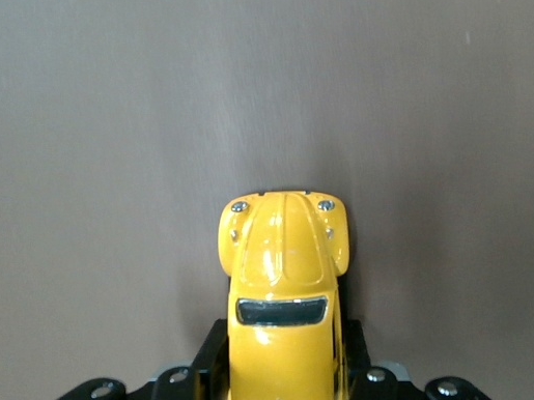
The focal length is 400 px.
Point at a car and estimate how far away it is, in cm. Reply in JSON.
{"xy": [284, 252], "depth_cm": 13.3}
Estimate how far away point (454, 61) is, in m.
0.151
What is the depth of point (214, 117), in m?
0.157
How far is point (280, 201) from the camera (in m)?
0.140
